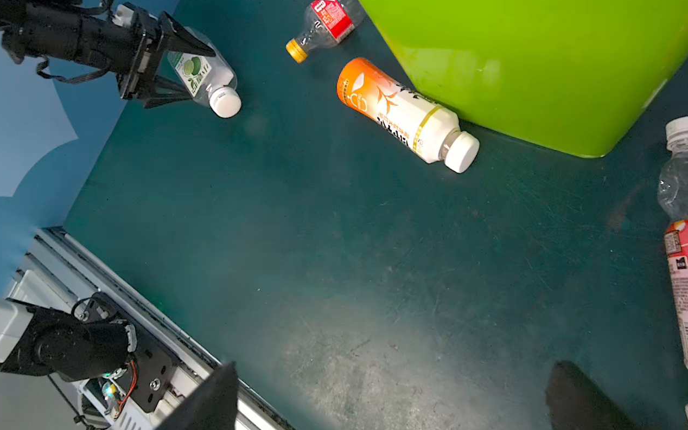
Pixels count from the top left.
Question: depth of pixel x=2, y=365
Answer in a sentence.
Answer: Relative to the camera, pixel x=2, y=365 sits at a depth of 43.9 cm.

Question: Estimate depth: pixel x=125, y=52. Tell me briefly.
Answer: The distance from the camera to pixel x=125, y=52 is 46.8 cm.

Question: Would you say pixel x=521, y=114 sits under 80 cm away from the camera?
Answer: yes

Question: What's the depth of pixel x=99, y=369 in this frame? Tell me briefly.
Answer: By my estimate, pixel x=99, y=369 is 52.1 cm from the camera.

